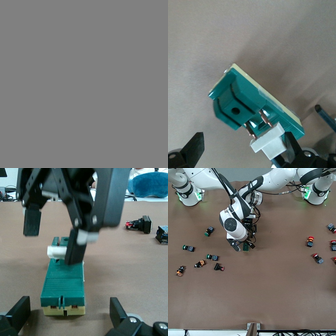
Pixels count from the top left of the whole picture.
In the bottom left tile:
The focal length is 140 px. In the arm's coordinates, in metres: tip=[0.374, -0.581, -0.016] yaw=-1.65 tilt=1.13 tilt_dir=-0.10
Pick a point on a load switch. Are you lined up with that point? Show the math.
Load switch: at (64, 285)
Going straight down, the gripper lands at: (69, 304)
Gap right in the image ≈ -0.006 m
Gap up in the image ≈ -0.005 m (measured parallel to the ground, though from here the point appears above the landing spot)
Image right, in the arm's axes = (cos(yaw), sin(yaw)) = (cos(-1.65), sin(-1.65)) = (-0.079, -0.997)
Image up, in the arm's axes = (-sin(yaw), cos(yaw)) = (0.997, -0.079)
Move = gap right × image right + gap up × image up = -0.006 × (-0.079, -0.997) + (-0.005) × (0.997, -0.079) = (-0.005, 0.006) m
New position = tip + move = (0.374, -0.581) + (-0.005, 0.006) = (0.369, -0.575) m
Distance to move = √((-0.005)² + 0.006²) = 0.008 m
Lined up (within 0.02 m)? 0.008 < 0.02, so yes
